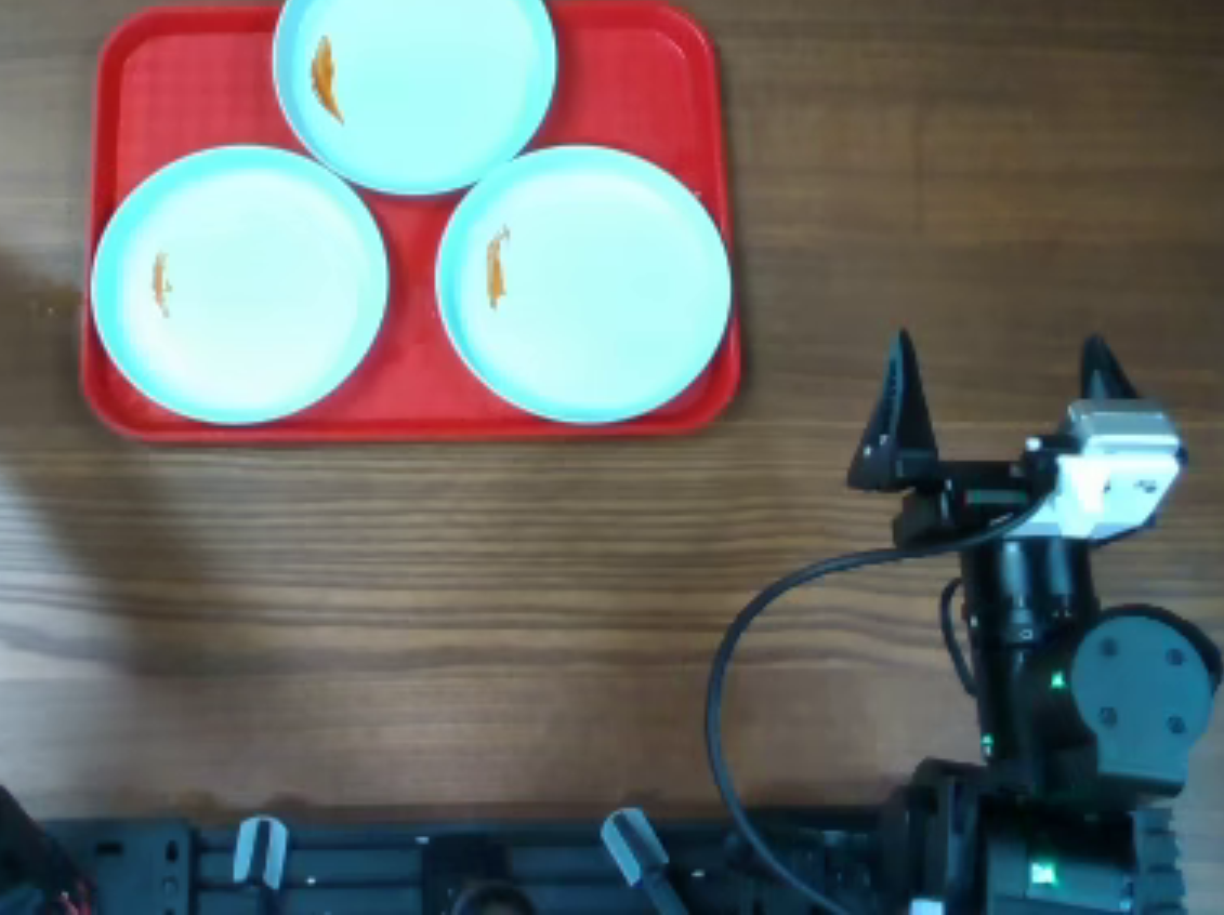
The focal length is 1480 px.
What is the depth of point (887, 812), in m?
0.734
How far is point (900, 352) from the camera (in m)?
0.728
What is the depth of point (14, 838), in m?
0.698
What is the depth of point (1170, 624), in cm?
59.6
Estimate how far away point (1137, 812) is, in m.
0.648
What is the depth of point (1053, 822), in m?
0.645
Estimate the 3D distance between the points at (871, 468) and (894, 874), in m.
0.202
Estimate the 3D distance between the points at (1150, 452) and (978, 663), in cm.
12.8
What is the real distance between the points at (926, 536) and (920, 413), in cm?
6.4
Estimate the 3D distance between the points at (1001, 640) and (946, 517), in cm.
6.4
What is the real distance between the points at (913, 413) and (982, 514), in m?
0.055
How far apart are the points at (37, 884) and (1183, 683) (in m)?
0.523
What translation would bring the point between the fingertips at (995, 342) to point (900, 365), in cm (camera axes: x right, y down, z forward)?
-5.4, 1.1, -2.1
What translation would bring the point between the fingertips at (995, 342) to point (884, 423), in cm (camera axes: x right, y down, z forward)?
-5.7, 4.0, -0.5
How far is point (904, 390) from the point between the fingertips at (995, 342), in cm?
7.1
